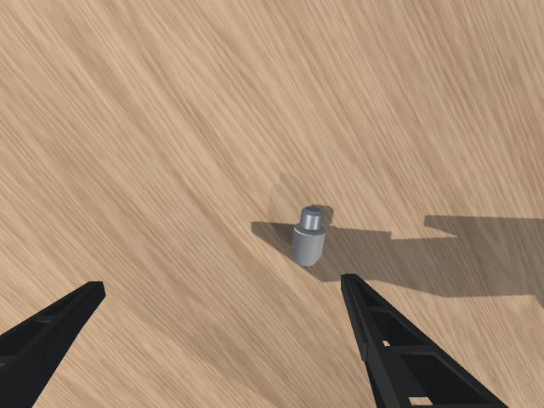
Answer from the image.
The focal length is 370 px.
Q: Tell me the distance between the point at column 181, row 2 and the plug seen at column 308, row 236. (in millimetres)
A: approximately 156 mm
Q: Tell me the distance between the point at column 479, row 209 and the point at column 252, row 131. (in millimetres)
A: approximately 162 mm
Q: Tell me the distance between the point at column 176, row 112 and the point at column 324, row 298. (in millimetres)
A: approximately 167 mm
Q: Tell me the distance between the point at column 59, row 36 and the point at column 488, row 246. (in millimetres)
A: approximately 307 mm
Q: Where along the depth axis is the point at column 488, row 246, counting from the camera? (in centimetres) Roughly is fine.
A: approximately 26 cm
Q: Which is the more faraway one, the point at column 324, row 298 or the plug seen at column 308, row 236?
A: the point at column 324, row 298
